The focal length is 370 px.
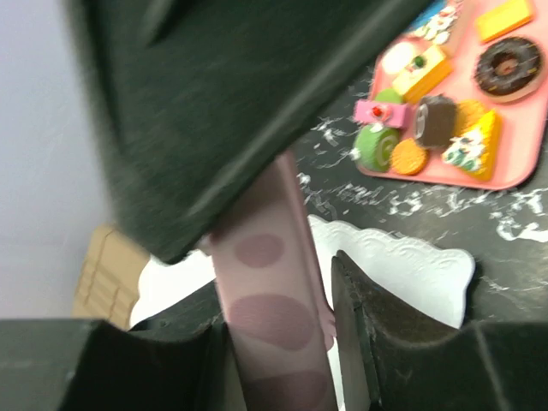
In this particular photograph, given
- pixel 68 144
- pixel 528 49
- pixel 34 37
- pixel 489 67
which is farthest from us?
pixel 68 144

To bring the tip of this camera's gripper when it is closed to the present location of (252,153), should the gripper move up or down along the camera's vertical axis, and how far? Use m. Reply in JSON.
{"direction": "up", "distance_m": 0.027}

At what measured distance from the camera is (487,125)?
0.369 m

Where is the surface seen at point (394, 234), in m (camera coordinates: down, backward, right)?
(0.036, -0.457, 0.152)

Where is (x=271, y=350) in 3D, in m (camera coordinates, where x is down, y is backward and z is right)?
(0.032, -0.082, 0.000)

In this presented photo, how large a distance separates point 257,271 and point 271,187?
0.018 meters

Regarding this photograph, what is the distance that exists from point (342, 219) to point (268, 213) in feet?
1.484

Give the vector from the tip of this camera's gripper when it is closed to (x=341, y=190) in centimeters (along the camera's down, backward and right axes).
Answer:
(-4.1, -38.1, 8.8)

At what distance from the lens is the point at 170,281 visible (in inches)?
12.43

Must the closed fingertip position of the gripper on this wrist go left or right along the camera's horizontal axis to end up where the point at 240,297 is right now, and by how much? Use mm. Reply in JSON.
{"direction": "left", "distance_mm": 17}

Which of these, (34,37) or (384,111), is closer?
(384,111)

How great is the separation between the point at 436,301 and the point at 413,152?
17.8 centimetres

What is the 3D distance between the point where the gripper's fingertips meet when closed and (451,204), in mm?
329

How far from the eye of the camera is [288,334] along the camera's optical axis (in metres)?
0.083

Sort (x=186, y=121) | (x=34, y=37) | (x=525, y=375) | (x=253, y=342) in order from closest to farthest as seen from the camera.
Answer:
(x=525, y=375) → (x=186, y=121) → (x=253, y=342) → (x=34, y=37)

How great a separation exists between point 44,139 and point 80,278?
210 millimetres

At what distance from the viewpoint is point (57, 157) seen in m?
0.578

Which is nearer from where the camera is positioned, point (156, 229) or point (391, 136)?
point (156, 229)

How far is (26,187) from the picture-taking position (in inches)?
22.21

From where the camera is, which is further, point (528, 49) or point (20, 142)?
point (20, 142)

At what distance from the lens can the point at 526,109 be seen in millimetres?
371

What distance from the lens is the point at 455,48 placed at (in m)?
0.434

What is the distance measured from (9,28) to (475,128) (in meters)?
0.597

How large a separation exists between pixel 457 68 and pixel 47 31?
0.554 metres

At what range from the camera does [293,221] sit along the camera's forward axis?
0.081 metres

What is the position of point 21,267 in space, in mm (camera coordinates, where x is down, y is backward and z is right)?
(93, -578, -376)

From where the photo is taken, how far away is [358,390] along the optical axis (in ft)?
0.214
